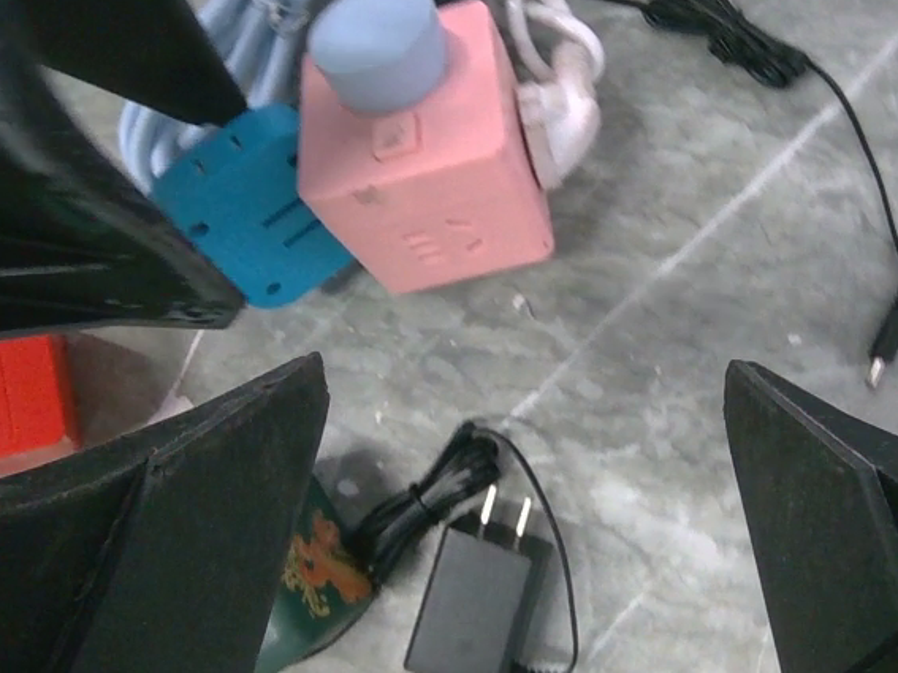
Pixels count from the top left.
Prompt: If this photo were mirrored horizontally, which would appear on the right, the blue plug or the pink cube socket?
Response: The blue plug.

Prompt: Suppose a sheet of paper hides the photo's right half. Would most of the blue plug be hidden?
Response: No.

